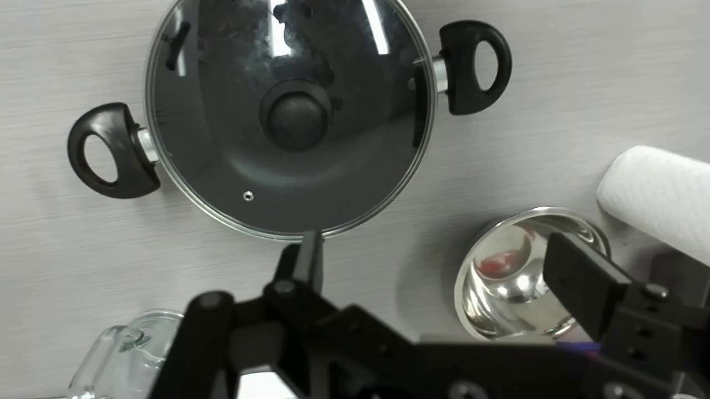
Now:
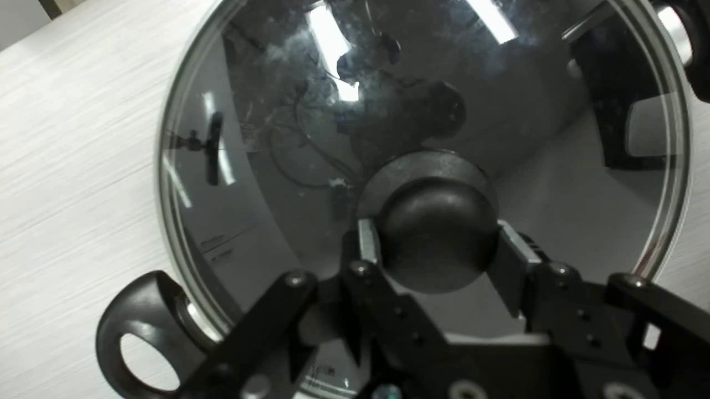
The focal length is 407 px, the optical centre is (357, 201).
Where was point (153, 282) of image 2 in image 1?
[121, 109]
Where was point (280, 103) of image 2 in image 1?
[240, 28]
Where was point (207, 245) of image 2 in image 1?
[168, 94]
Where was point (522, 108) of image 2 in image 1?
[364, 79]
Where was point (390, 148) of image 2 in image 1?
[291, 74]
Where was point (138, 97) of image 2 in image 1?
out of view
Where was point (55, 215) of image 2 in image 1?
[28, 47]
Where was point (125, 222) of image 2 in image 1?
[86, 72]
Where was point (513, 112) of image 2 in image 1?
[359, 79]
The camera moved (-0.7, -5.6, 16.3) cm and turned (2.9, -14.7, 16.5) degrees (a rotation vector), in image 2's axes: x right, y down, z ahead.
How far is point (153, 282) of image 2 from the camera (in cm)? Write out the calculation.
Match in image 1: (121, 109)
Lens distortion: small
Without the rotation = (121, 109) rotated by (-2.9, 14.7, -16.5) degrees = (233, 188)
Shift in y = 188 - 282 = -94 px
Pixels from centre = 188 - 201 = -13 px
Depth = (focal length × move down - pixels from centre × move ahead) / shift = (407 × (-5.6) - (-13) × 16.3) / (-94) = (-2279.2 - (-211.9)) / (-94) = -2067.3 / (-94) = 22.0 cm
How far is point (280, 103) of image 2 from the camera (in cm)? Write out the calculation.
Match in image 1: (240, 28)
Lens distortion: small
Without the rotation = (240, 28) rotated by (-2.9, 14.7, -16.5) degrees = (309, 83)
Shift in x = 309 - 280 = 29 px
Pixels from centre = 309 - 357 = -48 px
Depth = (focal length × move right - pixels from centre × move ahead) / shift = (407 × (-0.7) - (-48) × 16.3) / 29 = (-284.9 - (-782.4)) / 29 = 497.5 / 29 = 17.2 cm
